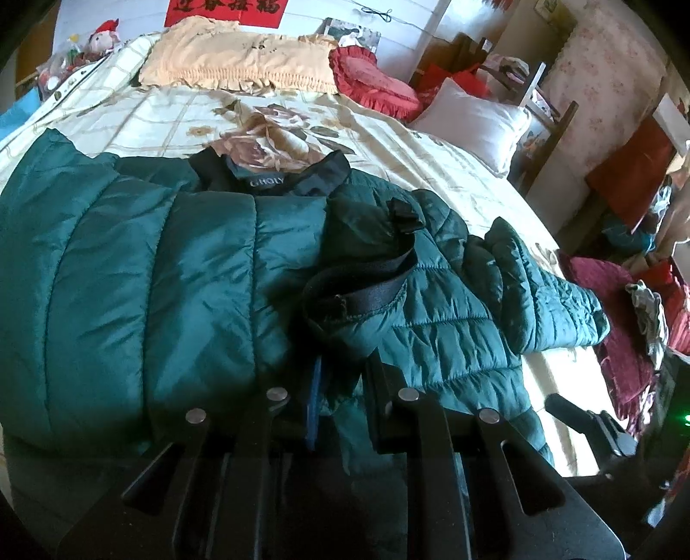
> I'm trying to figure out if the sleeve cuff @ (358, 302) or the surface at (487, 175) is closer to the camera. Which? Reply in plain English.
That's the sleeve cuff @ (358, 302).
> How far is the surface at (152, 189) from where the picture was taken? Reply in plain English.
I'd say 139 mm.
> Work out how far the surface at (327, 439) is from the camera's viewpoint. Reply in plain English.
Somewhere near 125 mm.
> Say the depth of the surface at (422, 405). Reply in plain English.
It's 71 mm away.
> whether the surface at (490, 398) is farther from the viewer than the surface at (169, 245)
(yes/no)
Yes.
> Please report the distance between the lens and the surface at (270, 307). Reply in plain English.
The camera is 132 mm from the surface at (270, 307).
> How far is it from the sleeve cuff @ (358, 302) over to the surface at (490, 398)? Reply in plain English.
It's about 157 mm.
